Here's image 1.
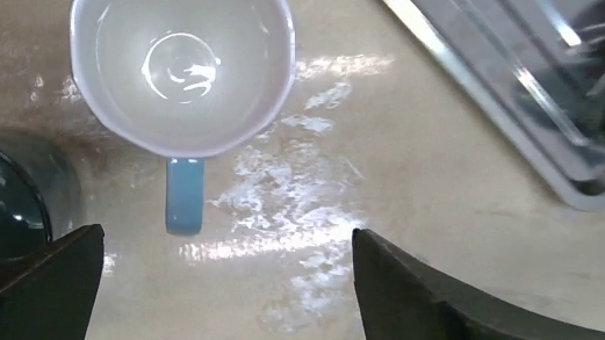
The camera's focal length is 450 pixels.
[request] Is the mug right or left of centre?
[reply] left
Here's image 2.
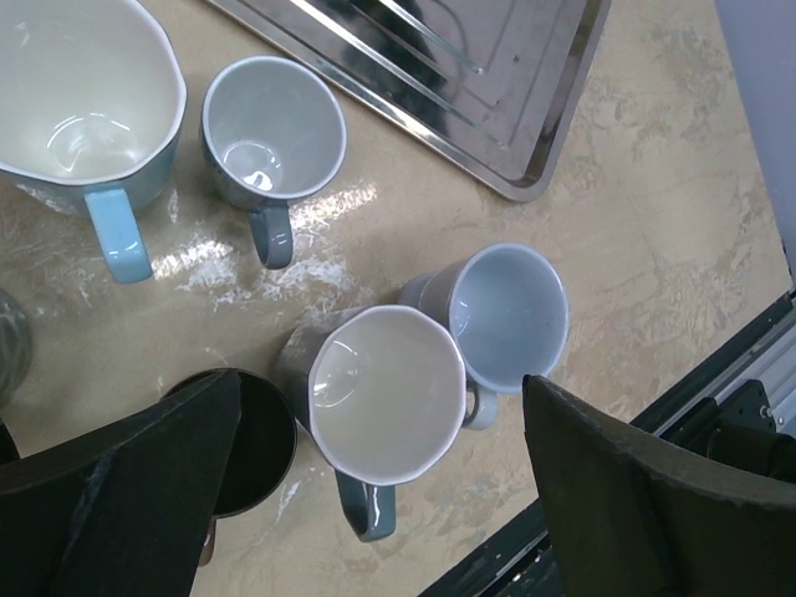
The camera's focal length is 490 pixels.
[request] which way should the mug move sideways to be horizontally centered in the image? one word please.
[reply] right
